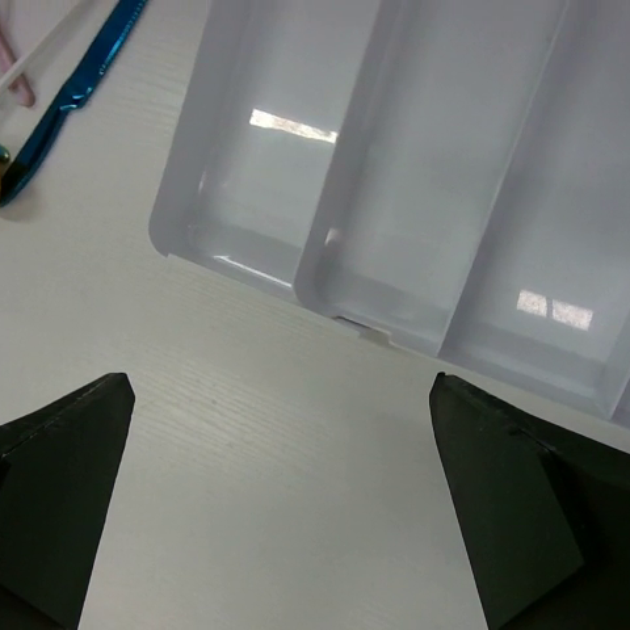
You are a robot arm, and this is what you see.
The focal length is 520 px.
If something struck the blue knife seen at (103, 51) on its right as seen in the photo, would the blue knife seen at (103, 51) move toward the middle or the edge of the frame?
The edge
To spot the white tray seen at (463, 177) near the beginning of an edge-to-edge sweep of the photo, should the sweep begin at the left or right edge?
Right
